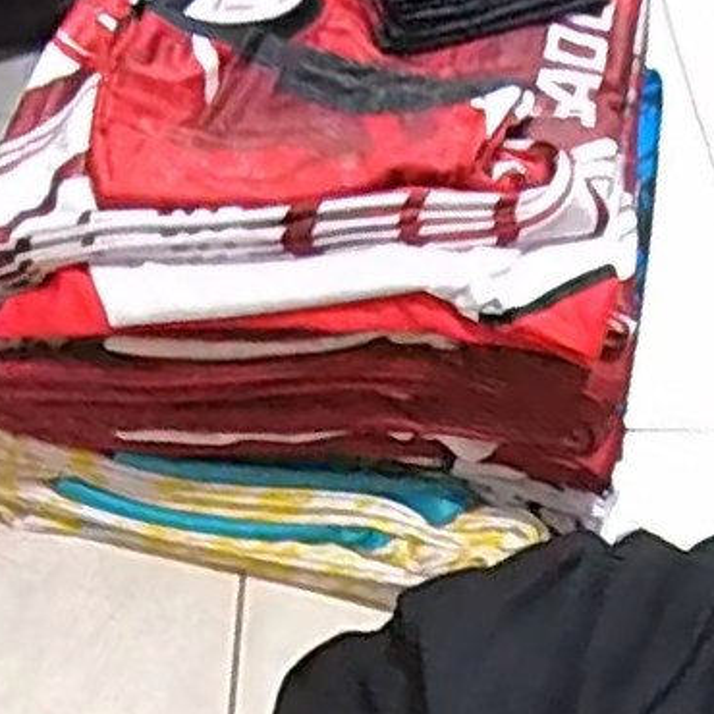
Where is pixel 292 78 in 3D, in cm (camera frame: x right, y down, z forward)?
(-3.9, -17.1, 77.9)

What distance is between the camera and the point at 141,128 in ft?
2.412

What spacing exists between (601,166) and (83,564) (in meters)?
0.410

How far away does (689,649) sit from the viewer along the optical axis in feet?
1.777

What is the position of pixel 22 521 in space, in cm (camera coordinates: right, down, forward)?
(-22.2, 11.0, 82.6)

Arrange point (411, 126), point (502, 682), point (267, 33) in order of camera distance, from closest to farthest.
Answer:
point (502, 682), point (411, 126), point (267, 33)

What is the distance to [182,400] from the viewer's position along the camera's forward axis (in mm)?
751

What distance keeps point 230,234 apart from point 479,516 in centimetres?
23.1

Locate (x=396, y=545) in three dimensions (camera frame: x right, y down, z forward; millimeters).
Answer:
(25, 118, 764)

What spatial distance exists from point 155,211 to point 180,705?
0.298 meters

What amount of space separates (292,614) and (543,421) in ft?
0.706

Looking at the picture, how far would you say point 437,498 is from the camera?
2.550 ft

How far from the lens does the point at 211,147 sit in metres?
0.700

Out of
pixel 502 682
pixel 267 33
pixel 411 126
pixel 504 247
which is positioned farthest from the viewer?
pixel 267 33

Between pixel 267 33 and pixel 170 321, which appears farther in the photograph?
pixel 267 33

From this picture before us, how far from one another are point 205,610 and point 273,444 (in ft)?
0.387

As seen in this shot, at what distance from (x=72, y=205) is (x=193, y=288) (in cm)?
8.7

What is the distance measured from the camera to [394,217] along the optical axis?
25.32 inches

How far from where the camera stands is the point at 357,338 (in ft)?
2.246

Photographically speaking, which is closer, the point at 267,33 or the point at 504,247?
the point at 504,247

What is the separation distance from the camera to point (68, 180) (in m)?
0.718

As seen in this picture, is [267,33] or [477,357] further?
[267,33]

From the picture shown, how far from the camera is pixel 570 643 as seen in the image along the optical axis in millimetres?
549
